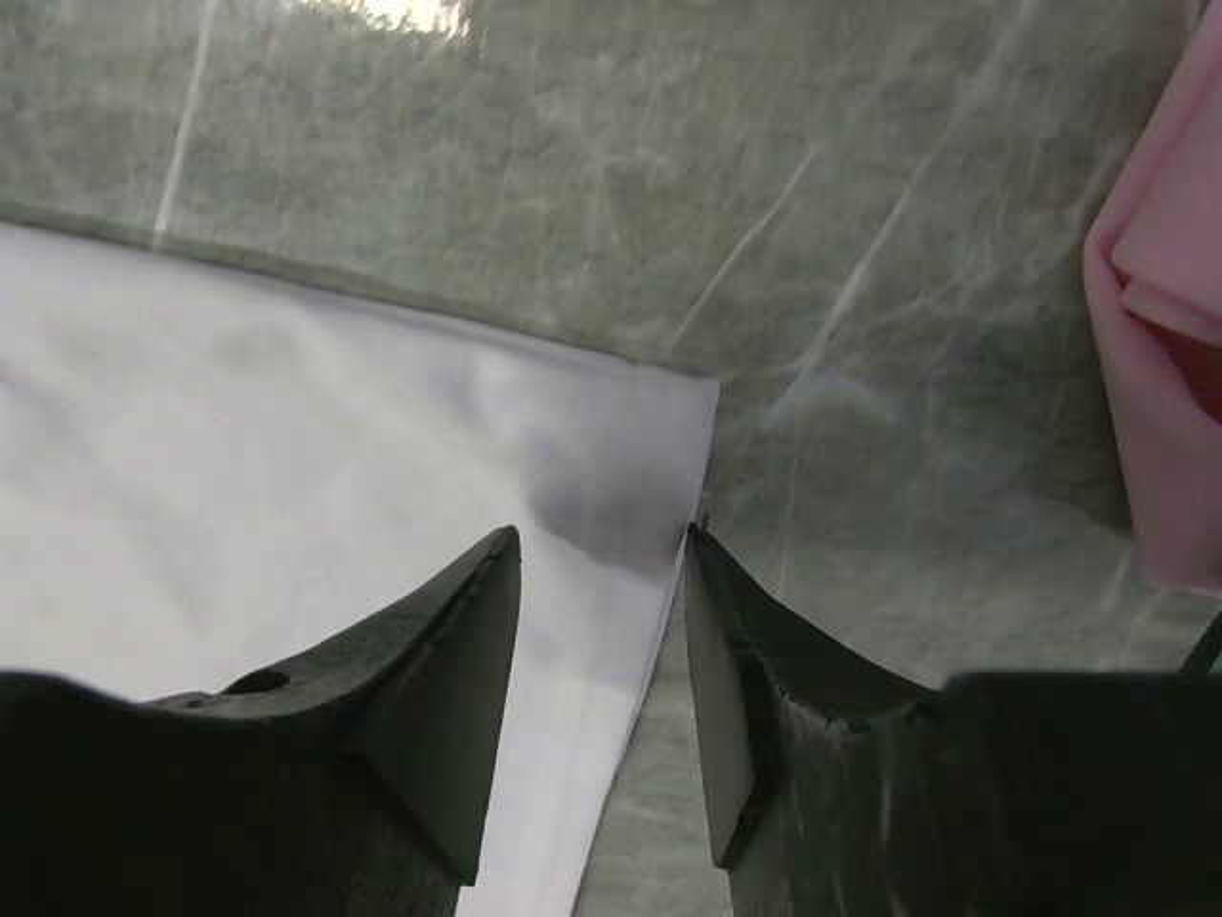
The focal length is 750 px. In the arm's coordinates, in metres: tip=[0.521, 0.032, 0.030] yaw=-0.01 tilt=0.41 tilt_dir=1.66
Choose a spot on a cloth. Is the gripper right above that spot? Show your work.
Cloth: pixel (1152, 262)
Going straight down, the gripper lands at: (604, 512)
Gap right in the image ≈ 0.084 m
Gap up in the image ≈ 0.060 m
Image right, in the arm's axes = (cos(yaw), sin(yaw)) = (cos(-0.01), sin(-0.01)) = (1.000, -0.010)
Image up, in the arm's axes = (-sin(yaw), cos(yaw)) = (0.010, 1.000)
Move = gap right · image right + gap up · image up = 0.084 · (1.000, -0.010) + 0.060 · (0.010, 1.000) = (0.085, 0.059) m
Target = tip + move = (0.521, 0.032) + (0.085, 0.059) = (0.606, 0.091) m
Length of the move = √(0.085² + 0.059²) = 0.103 m
Lined up (within 0.02 m)? 0.103 ≥ 0.02, so no
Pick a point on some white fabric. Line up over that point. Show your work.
White fabric: pixel (243, 459)
Going straight down, the gripper lands at: (604, 512)
Gap right in the image ≈ -0.077 m
Gap up in the image ≈ 0.011 m
Image right, in the arm's axes = (cos(yaw), sin(yaw)) = (cos(-0.01), sin(-0.01)) = (1.000, -0.010)
Image up, in the arm's axes = (-sin(yaw), cos(yaw)) = (0.010, 1.000)
Move = gap right · image right + gap up · image up = -0.077 · (1.000, -0.010) + 0.011 · (0.010, 1.000) = (-0.077, 0.012) m
Target = tip + move = (0.521, 0.032) + (-0.077, 0.012) = (0.444, 0.044) m
Length of the move = √((-0.077)² + 0.012²) = 0.078 m
Already lined up (within 0.02 m)? 0.078 ≥ 0.02, so no
